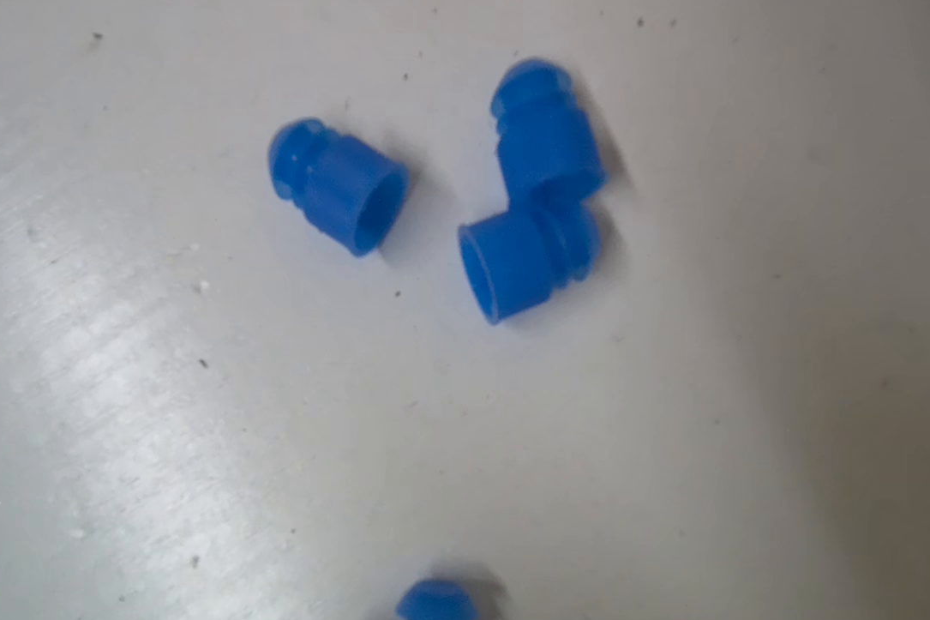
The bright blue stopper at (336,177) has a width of 1.5cm.
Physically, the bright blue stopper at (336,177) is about 2.3cm in length.
